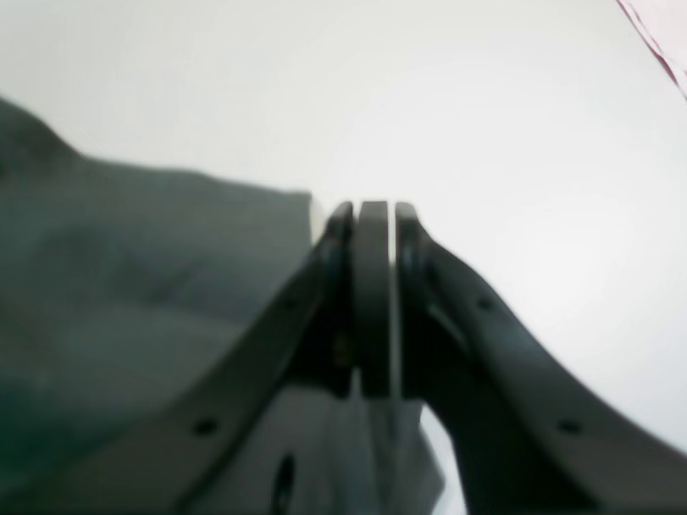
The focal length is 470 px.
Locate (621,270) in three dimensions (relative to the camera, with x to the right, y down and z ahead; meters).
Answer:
(0.163, 0.008, 0.260)

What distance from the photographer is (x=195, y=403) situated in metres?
0.06

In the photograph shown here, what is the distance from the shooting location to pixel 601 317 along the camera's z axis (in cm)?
23.6

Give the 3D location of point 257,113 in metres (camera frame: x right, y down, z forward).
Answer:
(-0.046, -0.078, 0.256)

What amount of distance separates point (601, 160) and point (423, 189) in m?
0.15

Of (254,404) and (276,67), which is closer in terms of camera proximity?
(254,404)

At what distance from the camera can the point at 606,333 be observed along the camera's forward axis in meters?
0.23

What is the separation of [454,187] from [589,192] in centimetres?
10.2

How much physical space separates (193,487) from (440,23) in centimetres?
38.3

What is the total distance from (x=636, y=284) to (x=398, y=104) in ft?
0.59

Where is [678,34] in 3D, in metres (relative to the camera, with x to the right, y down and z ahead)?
(0.376, -0.251, 0.494)

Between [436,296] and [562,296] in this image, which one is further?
[562,296]

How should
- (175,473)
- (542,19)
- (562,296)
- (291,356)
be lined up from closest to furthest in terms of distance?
(175,473) → (291,356) → (562,296) → (542,19)

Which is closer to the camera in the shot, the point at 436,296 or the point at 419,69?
the point at 436,296

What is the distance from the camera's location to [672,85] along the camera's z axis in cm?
41.9

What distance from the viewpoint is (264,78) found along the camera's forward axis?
27.2cm

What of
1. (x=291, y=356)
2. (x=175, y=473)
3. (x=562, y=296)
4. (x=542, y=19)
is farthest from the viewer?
(x=542, y=19)

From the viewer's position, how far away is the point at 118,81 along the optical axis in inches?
9.60

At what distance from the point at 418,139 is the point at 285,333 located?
0.735 ft

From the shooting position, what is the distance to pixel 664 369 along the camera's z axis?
227 millimetres

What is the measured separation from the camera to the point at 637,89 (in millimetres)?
393

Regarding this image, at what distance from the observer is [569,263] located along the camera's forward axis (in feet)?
0.83

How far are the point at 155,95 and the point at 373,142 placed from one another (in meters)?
0.12
